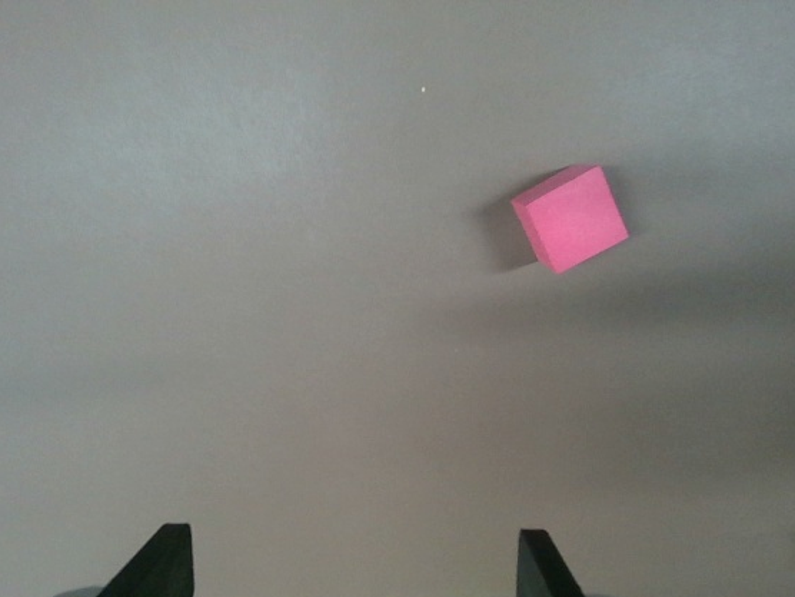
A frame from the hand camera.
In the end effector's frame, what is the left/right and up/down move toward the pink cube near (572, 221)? Move the gripper 14.5 centimetres right and 13.6 centimetres up.
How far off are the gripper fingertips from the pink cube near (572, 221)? I estimate 32.8 centimetres.
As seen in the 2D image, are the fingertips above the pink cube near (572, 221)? No.
